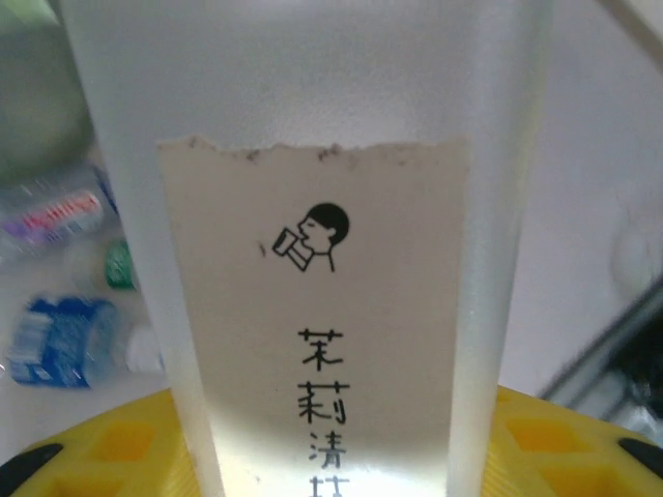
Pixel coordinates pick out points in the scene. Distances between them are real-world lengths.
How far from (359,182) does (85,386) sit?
0.979 feet

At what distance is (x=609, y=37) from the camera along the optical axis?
51.8cm

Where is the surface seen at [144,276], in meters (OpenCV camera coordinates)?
(-0.026, 0.004, 0.055)

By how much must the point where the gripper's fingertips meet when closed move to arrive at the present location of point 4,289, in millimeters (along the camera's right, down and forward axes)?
(-239, -5, 199)

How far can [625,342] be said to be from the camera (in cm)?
39.7

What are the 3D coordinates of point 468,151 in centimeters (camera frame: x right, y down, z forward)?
(1.6, -1.1, 4.7)

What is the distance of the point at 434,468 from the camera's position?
0.06 m

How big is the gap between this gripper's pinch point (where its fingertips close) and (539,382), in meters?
0.35

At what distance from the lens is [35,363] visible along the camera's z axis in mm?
256

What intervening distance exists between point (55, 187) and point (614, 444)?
1.160ft

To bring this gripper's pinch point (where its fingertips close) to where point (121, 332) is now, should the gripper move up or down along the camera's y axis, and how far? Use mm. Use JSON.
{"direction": "down", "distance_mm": 26}

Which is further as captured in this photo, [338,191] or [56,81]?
[56,81]

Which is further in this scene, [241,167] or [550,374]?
[550,374]

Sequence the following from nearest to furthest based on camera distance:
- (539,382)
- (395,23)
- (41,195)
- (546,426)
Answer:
(395,23)
(546,426)
(41,195)
(539,382)

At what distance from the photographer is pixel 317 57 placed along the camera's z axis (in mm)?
45

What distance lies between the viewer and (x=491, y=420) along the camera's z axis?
0.07 m

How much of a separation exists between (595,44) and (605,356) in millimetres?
389

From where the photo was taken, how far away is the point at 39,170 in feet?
1.05

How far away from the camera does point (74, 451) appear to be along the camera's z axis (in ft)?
0.20

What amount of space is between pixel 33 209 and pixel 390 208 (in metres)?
0.33

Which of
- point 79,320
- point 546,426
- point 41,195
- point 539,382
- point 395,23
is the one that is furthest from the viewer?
point 539,382

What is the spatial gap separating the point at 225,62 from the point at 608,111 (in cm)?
57.2

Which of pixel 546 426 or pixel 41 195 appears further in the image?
pixel 41 195

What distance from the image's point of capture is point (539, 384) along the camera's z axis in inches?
14.60

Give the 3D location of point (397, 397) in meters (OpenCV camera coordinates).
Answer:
(0.009, 0.020, 0.054)

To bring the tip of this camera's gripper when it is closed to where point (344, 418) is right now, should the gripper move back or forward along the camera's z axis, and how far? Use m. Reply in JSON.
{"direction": "back", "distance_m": 0.038}

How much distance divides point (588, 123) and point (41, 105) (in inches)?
21.36
